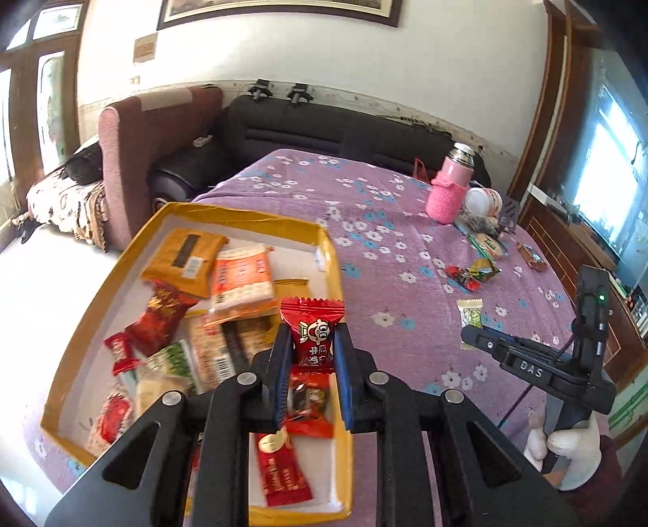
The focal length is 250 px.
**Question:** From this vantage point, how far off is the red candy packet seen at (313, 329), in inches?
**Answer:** 4.5 inches

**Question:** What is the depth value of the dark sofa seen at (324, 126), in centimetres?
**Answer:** 135.8 centimetres

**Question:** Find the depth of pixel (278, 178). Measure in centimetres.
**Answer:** 52.7 centimetres

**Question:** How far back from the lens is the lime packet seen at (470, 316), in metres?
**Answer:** 0.220 metres

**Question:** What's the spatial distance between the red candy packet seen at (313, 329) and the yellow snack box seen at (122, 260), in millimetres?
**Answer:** 222 millimetres

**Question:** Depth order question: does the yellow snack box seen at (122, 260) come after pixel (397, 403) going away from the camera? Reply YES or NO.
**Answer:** YES

